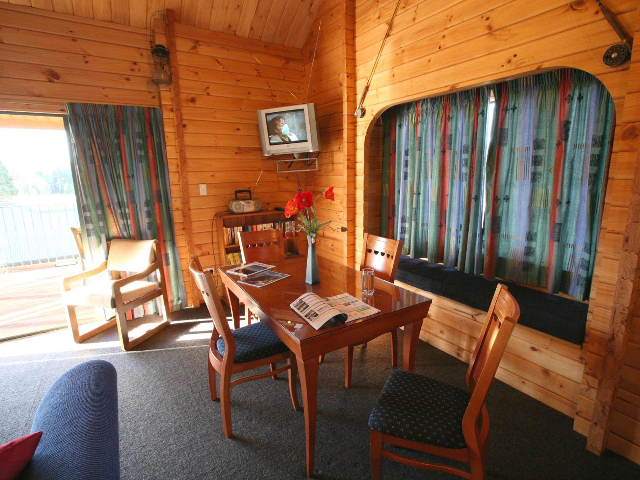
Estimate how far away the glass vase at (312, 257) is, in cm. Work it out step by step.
Edge pixels: (314, 237), (312, 285)
True size: about 29.5 cm
Apparent size = sqrt((314 - 312)^2 + (285 - 237)^2) = 48 px
Focal length: about 320 px
Depth = focal length * true size / apparent size = 320 * 29.5 / 48 = 196.7 cm
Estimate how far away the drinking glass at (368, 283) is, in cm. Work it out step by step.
Edge pixels: (368, 267), (368, 295)
True size: about 15.7 cm
Apparent size = 295 - 267 = 28 px
Depth = focal length * true size / apparent size = 320 * 15.7 / 28 = 179.4 cm
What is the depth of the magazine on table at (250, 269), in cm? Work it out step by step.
Edge pixels: (226, 271), (274, 266)
True size: about 35.0 cm
Apparent size = sqrt((274 - 226)^2 + (271 - 266)^2) = 48 px
Depth = focal length * true size / apparent size = 320 * 35.0 / 48 = 233.3 cm
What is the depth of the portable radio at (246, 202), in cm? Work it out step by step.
Edge pixels: (228, 203), (261, 203)
True size: about 35.8 cm
Apparent size = 261 - 228 = 33 px
Depth = focal length * true size / apparent size = 320 * 35.8 / 33 = 347.2 cm
